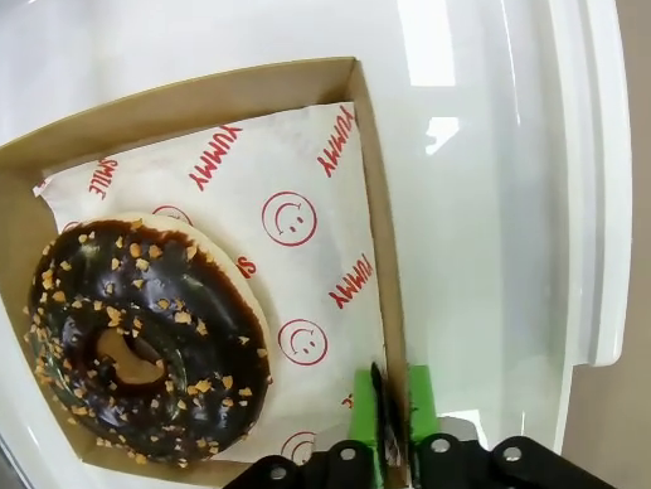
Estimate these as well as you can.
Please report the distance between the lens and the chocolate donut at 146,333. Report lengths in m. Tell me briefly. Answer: Measured from the camera, the chocolate donut at 146,333 is 0.13m away.
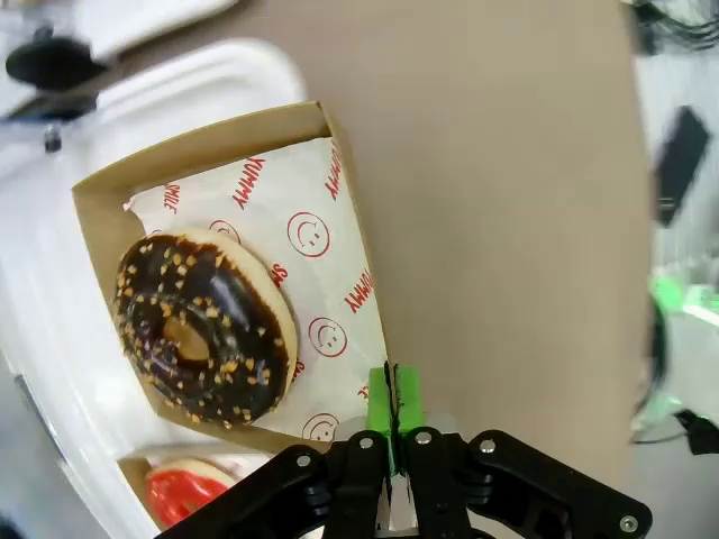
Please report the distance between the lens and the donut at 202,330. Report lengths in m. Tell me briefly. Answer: Measured from the camera, the donut at 202,330 is 0.15m away.
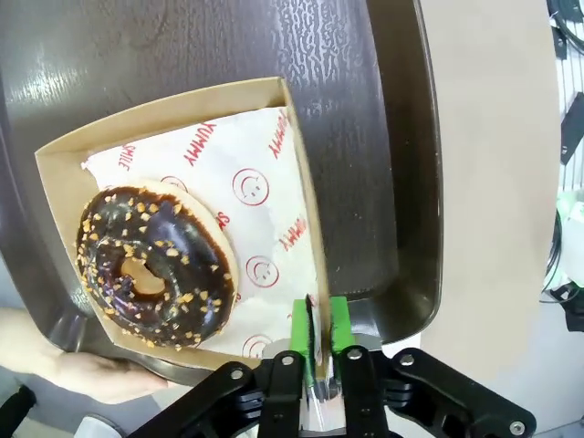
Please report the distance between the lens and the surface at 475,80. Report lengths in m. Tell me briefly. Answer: Measured from the camera, the surface at 475,80 is 0.33m away.
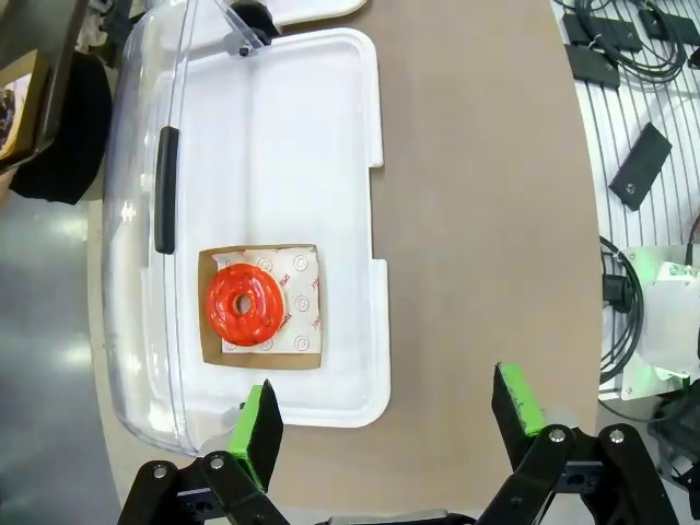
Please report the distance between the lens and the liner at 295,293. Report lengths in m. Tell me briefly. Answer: Measured from the camera, the liner at 295,293 is 0.43m away.
